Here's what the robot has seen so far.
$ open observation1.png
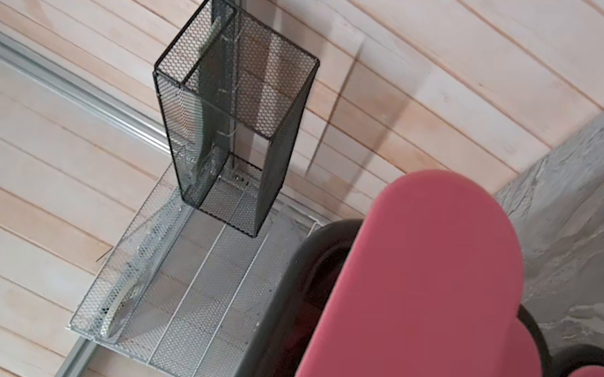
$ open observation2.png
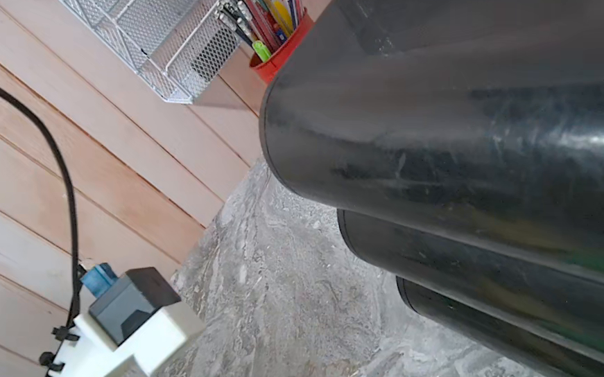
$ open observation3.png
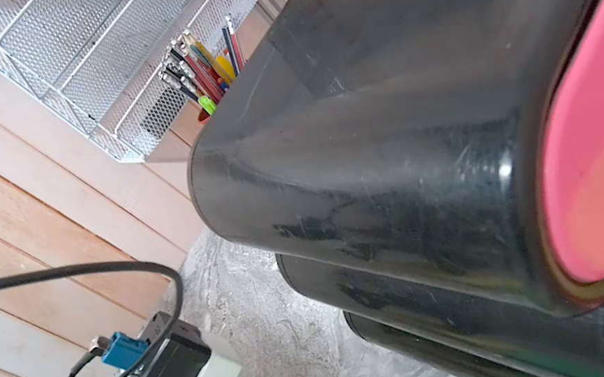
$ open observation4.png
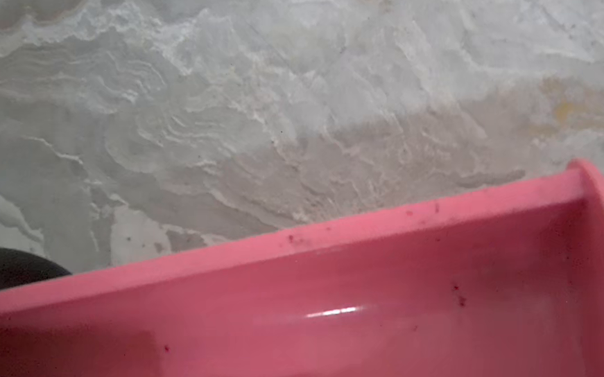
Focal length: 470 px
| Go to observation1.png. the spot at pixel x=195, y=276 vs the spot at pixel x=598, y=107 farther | The spot at pixel x=195, y=276 |
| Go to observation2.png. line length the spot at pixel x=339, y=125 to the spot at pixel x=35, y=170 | 62.4 cm |
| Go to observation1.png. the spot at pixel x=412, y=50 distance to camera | 52.9 cm |
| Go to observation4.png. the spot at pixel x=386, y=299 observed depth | 11.3 cm |
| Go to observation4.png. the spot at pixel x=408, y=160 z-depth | 13.0 cm |
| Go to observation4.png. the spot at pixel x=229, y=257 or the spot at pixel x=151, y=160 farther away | The spot at pixel x=151, y=160 |
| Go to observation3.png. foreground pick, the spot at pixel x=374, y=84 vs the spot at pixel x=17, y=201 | The spot at pixel x=374, y=84 |
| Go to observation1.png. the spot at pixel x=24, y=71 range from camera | 99.3 cm |
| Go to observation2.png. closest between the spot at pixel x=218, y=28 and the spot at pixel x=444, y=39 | The spot at pixel x=444, y=39 |
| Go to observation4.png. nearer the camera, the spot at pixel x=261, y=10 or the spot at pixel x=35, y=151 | The spot at pixel x=261, y=10 |
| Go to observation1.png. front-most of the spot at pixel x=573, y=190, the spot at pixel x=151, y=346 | The spot at pixel x=573, y=190 |
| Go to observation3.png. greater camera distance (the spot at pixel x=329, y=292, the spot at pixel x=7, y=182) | The spot at pixel x=7, y=182 |
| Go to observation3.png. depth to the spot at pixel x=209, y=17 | 73.1 cm |
